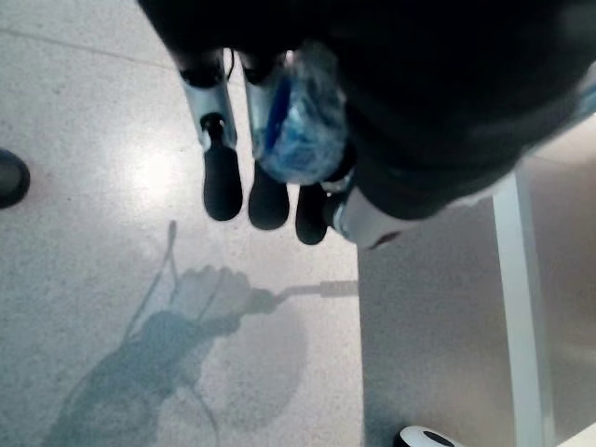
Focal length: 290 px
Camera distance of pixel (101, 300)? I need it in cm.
It's roughly 31 cm from the lens.
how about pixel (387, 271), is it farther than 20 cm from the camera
Yes.
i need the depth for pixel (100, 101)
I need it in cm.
It's roughly 34 cm from the lens.
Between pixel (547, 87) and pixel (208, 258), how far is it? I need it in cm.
Best guess: 34 cm.
